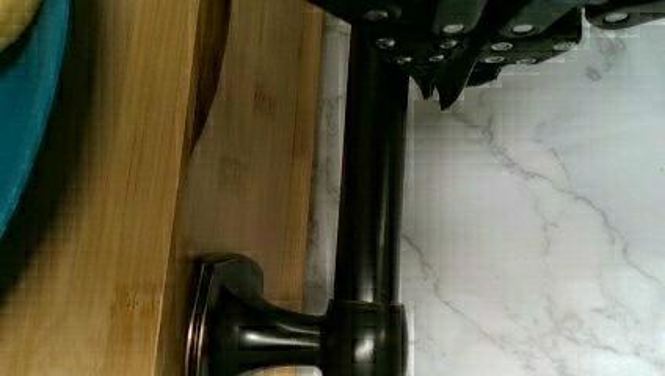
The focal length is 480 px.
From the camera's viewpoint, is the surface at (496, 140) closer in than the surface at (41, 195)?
No.
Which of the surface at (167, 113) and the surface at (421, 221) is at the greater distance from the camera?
surface at (421, 221)
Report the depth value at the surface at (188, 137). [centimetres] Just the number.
14
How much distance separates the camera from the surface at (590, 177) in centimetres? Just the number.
24
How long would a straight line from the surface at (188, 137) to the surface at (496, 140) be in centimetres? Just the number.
17
